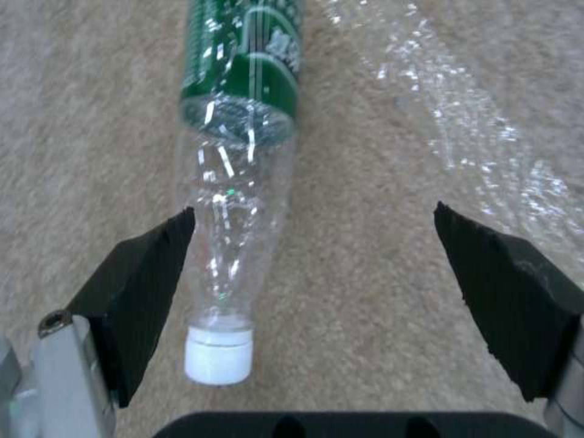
**From where the camera stands, is the bottle at pixel column 238, row 183 or the surface at column 146, row 162 closer?
A) the surface at column 146, row 162 B) the bottle at pixel column 238, row 183**
B

**From where the camera stands, is the surface at column 81, row 223 or the surface at column 128, row 274 closer?
A) the surface at column 128, row 274 B) the surface at column 81, row 223**
A

**From where the camera stands, is the surface at column 145, row 83 or the surface at column 230, row 373 closer?
A) the surface at column 145, row 83 B) the surface at column 230, row 373**
B

**Camera-to-surface at column 239, row 137 range?
A) 256 mm B) 134 mm**
B

**If you measured straight from the bottle at pixel column 238, row 183 to the surface at column 128, row 274 with a ruler, what would you get?
A) 63 mm B) 23 mm C) 103 mm D) 38 mm**
A

**depth from camera for the surface at column 194, row 348
A) 136 mm B) 81 mm C) 48 mm**
A

